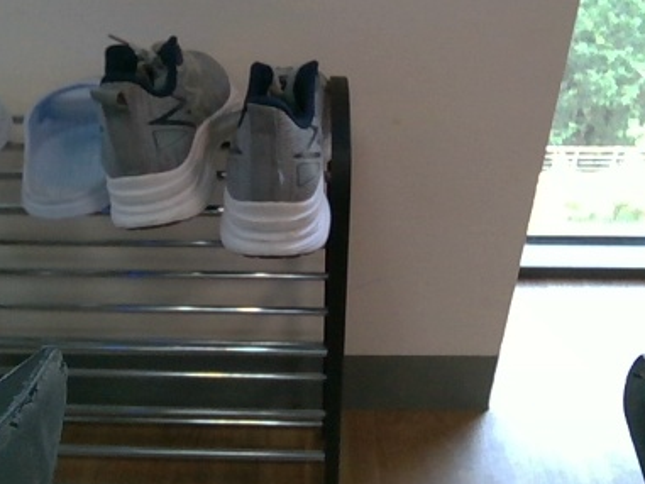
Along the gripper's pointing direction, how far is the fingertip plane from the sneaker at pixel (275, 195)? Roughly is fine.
35 cm
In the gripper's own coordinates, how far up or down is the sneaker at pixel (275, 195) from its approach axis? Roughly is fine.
16 cm down
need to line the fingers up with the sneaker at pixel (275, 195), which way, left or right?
Left
